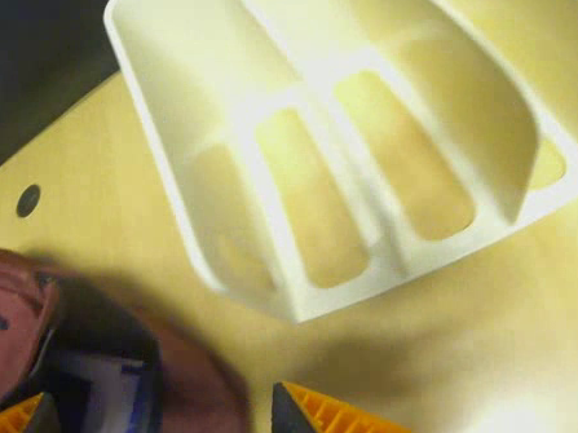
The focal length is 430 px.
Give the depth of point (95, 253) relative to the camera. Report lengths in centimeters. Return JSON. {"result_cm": 38.7}
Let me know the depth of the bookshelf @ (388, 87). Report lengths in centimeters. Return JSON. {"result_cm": 32.4}
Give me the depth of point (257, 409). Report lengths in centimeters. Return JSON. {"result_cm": 25.5}
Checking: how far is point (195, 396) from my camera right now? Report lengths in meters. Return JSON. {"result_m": 0.241}
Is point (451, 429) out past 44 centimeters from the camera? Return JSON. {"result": false}
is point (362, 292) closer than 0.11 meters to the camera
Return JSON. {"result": false}
